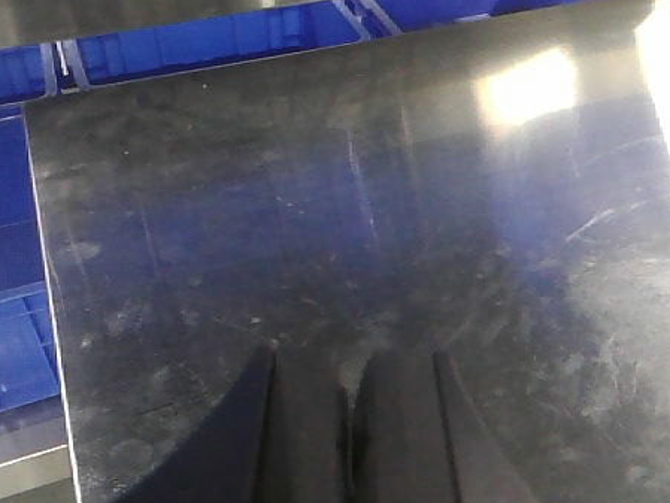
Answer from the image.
**Depth-wise, which is further back, the surface at x=521, y=406 or the table seen at x=390, y=184?**
table seen at x=390, y=184

**distance the table seen at x=390, y=184 and the surface at x=600, y=50
(Unit: cm)**
24.2

**How far into the scene is the surface at x=123, y=420, counting from the camera in cm?**
32.8

**Quick one: the surface at x=590, y=390 nearer the lens than the surface at x=235, y=482?**
No.

**Distance, the surface at x=590, y=390 to the surface at x=93, y=144 in cm?**
33.2

**depth of the surface at x=600, y=50
(Unit: cm)**
57.8

